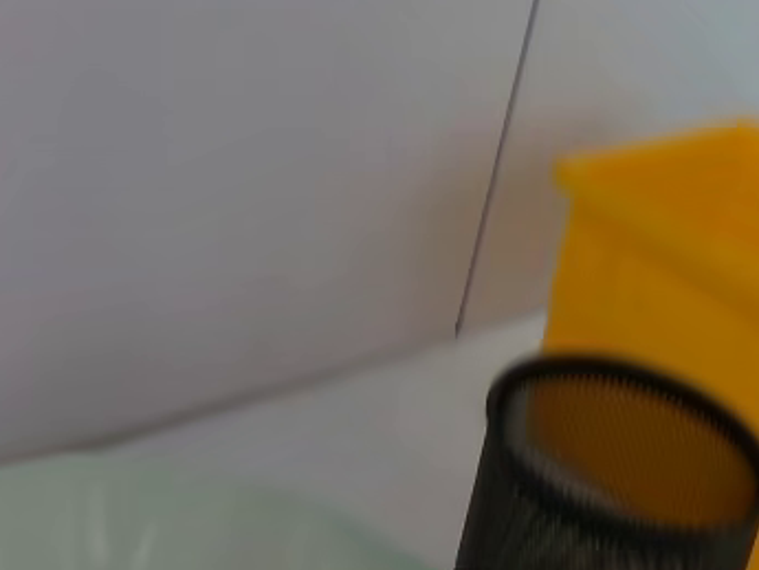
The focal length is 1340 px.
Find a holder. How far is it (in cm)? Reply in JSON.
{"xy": [621, 487], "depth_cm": 41.7}
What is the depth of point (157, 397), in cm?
50.3
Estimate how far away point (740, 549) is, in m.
0.36
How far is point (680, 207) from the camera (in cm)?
56.7
